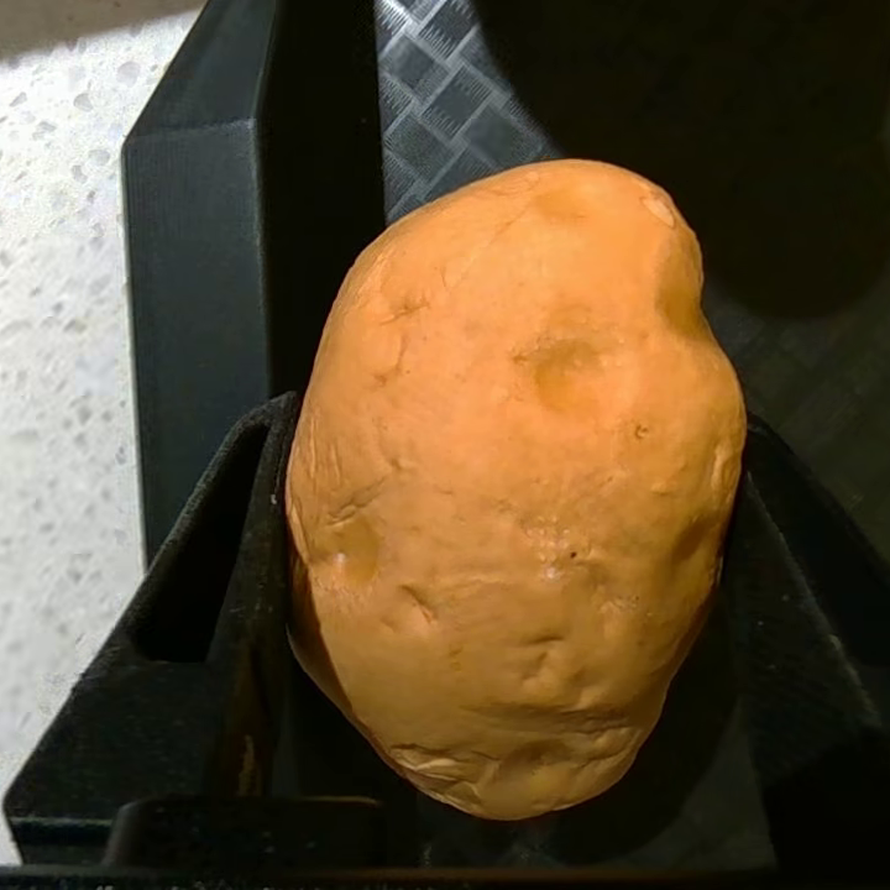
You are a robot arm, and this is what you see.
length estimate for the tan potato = 7.6 cm
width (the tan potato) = 5.1 cm
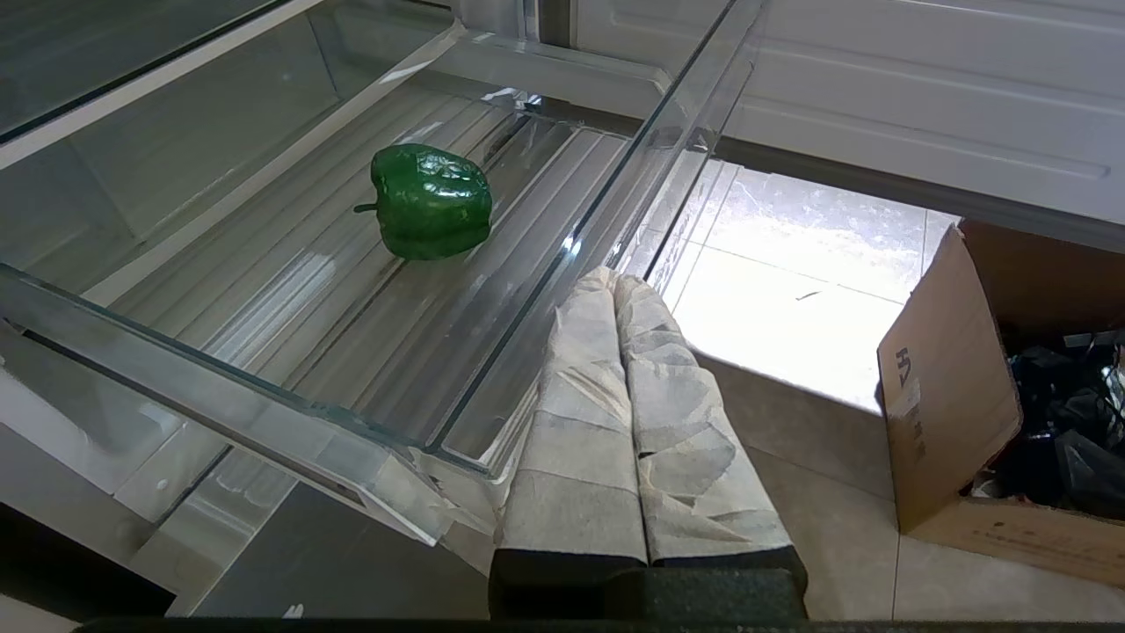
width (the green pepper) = 8.2 cm
